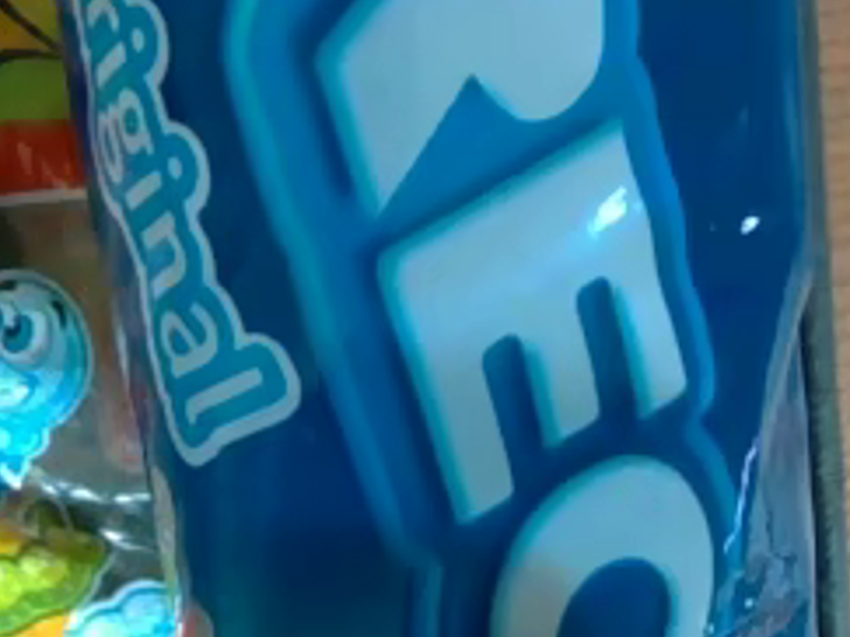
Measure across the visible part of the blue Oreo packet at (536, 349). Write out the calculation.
Physical size ≈ 3.8 cm
Opposite edges: (124, 366), (795, 339)
Apparent size = √((795 − 124)² + (366 − 339)²) = 672 px
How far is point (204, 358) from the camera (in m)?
0.060
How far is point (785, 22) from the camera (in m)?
0.065
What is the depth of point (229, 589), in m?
0.063
